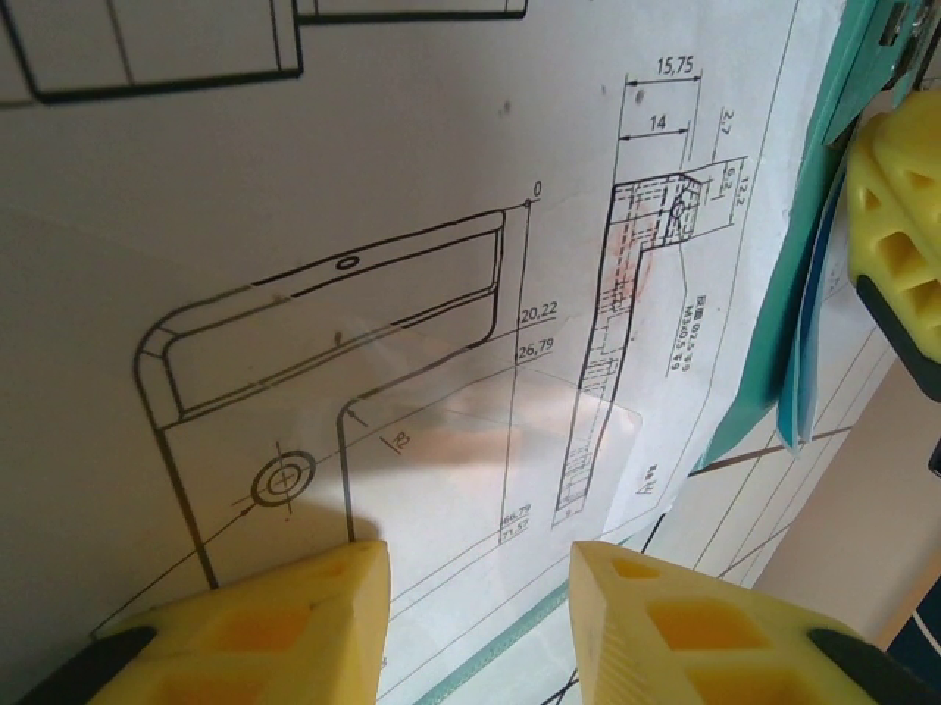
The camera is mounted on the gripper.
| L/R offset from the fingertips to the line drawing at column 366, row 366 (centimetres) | 1.4 left |
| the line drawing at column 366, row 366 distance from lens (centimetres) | 7.2 |
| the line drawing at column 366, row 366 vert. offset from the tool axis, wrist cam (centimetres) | 3.9 up |
